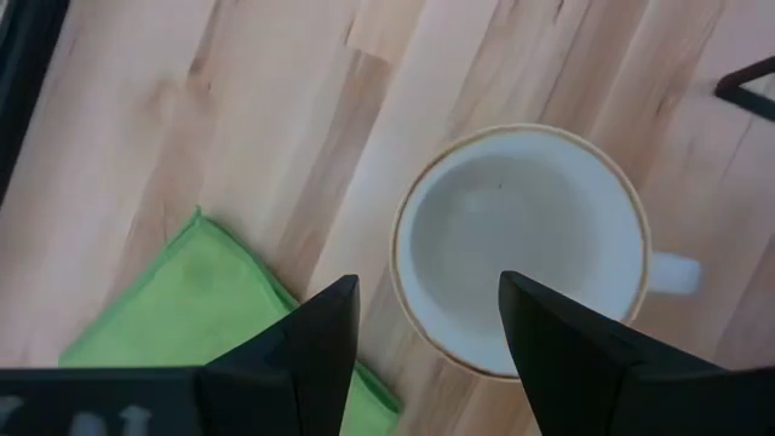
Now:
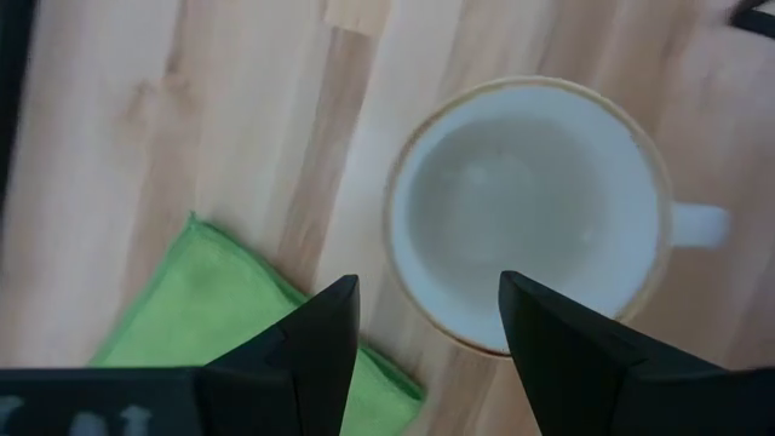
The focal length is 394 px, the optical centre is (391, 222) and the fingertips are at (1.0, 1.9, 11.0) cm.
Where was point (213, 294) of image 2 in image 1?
[207, 290]
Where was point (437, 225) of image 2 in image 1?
[434, 246]
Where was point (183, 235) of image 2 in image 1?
[186, 228]
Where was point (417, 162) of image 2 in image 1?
[426, 188]
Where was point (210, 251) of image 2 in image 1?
[210, 247]
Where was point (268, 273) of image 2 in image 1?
[264, 274]
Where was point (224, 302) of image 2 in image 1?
[217, 298]
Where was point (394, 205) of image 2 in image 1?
[402, 226]
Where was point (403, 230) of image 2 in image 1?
[407, 247]
